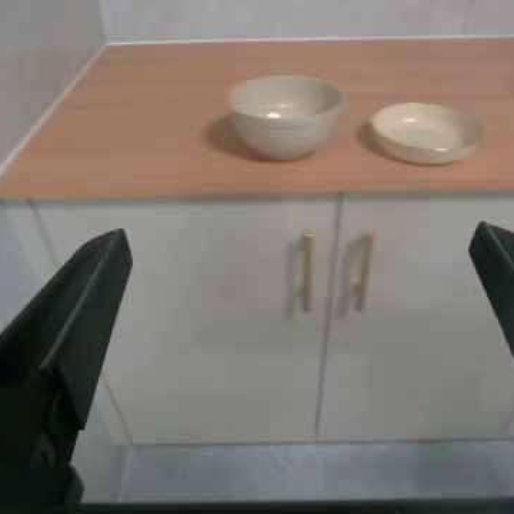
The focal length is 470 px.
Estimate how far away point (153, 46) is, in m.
0.979
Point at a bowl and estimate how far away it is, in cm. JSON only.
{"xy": [287, 106], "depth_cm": 63.8}
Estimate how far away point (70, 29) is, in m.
0.766
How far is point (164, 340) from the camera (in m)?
0.766
